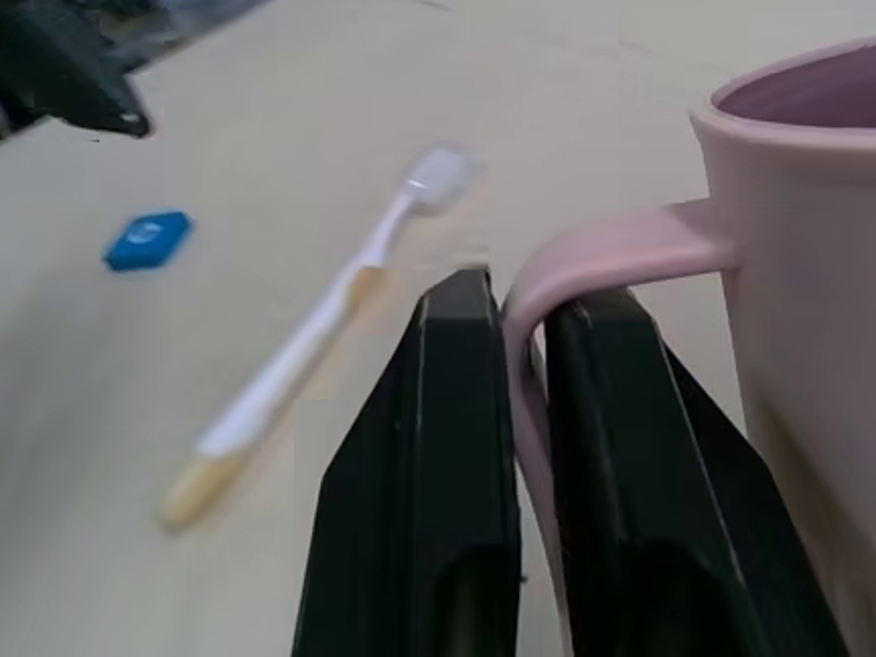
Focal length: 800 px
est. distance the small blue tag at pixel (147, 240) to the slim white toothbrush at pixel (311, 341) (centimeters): 13.4
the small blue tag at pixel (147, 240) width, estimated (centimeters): 4.0
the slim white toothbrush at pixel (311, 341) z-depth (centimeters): 28.1
